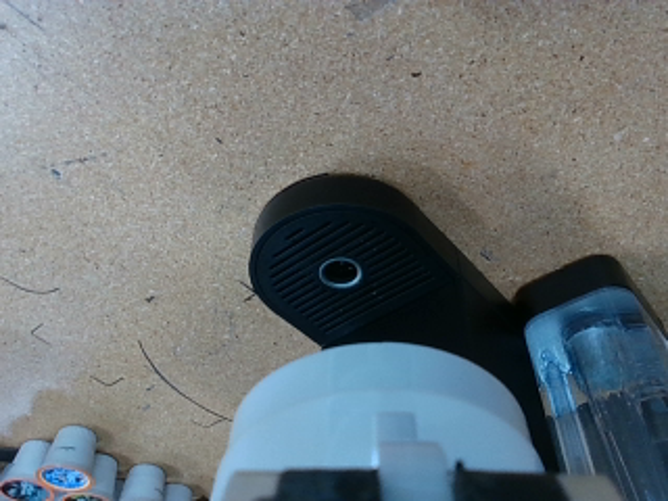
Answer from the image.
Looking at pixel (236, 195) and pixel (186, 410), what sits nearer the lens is pixel (236, 195).
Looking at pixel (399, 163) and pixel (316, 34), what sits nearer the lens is pixel (316, 34).
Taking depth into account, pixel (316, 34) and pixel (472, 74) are 0.087m apart.
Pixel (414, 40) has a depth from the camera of 0.333m.
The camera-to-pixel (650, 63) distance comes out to 0.343m.
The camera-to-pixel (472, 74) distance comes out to 0.346m.
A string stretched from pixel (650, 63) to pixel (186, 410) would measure 0.456m.
